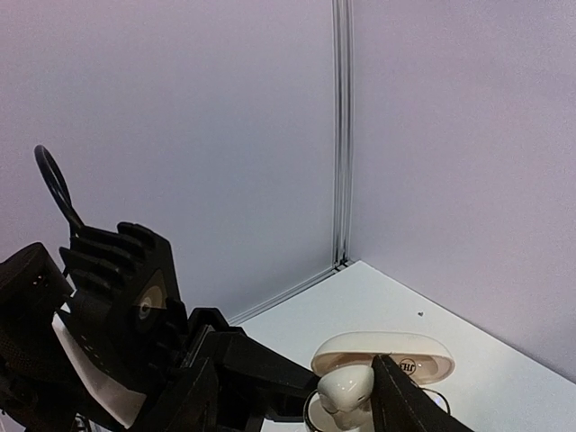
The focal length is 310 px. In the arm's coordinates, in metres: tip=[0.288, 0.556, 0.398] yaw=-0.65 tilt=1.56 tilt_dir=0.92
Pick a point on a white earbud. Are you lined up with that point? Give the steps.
White earbud: pixel (345, 389)
Spot straight below the gripper: (295, 398)
Offset right in the image ≈ 0.016 m
Offset up in the image ≈ -0.009 m, ignoring height (the point only appears above the landing spot because of the viewpoint)
Image right, in the arm's axes = (cos(yaw), sin(yaw)) = (cos(-0.65), sin(-0.65)) = (0.796, -0.605)
Image up, in the arm's axes = (-sin(yaw), cos(yaw)) = (0.605, 0.796)
Move = offset right · image right + offset up · image up = 0.016 · (0.796, -0.605) + (-0.009) · (0.605, 0.796) = (0.007, -0.017) m
Target = tip + move = (0.288, 0.556) + (0.007, -0.017) = (0.295, 0.539) m
Length of the move = √(0.007² + (-0.017)²) = 0.018 m
Lined up (within 0.02 m)? 0.018 < 0.02, so yes
